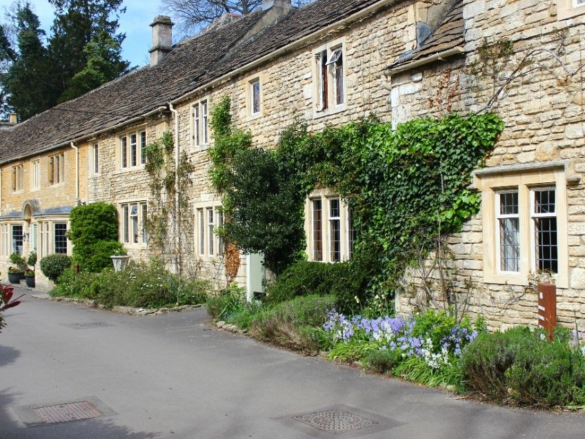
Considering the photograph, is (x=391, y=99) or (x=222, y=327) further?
(x=222, y=327)

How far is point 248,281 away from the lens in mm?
18806

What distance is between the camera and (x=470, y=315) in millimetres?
10879

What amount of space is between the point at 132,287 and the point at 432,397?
1357 centimetres

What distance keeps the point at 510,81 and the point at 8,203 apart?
3362cm

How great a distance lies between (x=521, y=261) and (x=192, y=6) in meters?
37.4

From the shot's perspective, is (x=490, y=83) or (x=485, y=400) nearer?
(x=485, y=400)

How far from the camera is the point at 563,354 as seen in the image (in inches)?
325

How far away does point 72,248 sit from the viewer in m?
28.2

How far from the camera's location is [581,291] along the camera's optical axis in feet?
30.1

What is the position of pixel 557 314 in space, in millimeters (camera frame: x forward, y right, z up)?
(9417, 3709, -1325)

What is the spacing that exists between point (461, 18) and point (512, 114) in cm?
238

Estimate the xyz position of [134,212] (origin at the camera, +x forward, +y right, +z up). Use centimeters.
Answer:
(2580, -601, 25)

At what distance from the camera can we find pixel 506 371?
8328 millimetres

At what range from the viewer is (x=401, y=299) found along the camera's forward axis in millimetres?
12319

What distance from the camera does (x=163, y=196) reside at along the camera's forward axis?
2375 centimetres

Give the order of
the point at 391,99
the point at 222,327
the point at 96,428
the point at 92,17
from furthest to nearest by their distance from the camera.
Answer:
1. the point at 92,17
2. the point at 222,327
3. the point at 391,99
4. the point at 96,428

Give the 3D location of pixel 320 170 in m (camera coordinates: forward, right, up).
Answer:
(14.88, 0.62, 1.08)

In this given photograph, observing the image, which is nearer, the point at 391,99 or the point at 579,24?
the point at 579,24

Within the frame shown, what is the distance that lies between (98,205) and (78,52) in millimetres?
31465

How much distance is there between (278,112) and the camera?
17155 millimetres

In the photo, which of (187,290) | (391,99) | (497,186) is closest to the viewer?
(497,186)

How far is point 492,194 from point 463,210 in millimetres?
582
